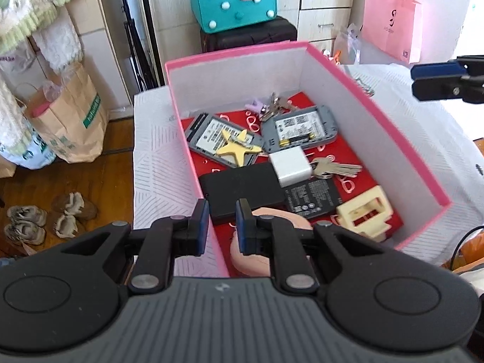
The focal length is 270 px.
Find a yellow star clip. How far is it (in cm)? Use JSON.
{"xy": [239, 147], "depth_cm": 33.3}
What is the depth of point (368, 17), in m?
0.983
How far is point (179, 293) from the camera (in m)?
0.056
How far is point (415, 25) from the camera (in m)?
0.747
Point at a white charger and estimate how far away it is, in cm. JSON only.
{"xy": [289, 166], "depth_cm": 30.3}
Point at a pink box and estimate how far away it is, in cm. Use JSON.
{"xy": [380, 116], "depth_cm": 24.9}
